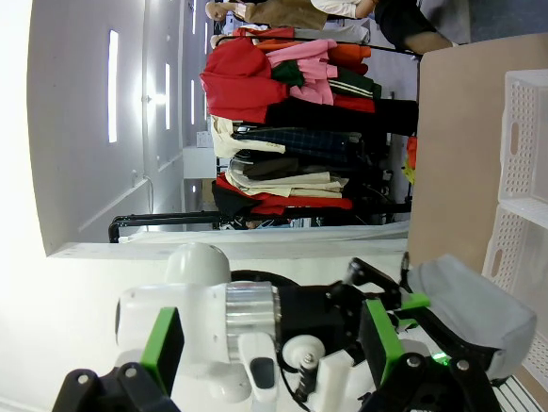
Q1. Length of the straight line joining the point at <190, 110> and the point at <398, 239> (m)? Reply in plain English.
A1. Around 4.73 m, point to point.

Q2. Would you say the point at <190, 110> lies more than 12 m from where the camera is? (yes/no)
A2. no

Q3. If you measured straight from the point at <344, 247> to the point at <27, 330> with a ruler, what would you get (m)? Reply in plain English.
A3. ~2.28 m

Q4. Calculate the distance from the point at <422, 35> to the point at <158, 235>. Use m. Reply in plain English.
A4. ~2.09 m

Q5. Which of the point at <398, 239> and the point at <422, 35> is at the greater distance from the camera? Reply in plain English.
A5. The point at <398, 239> lies farther out.

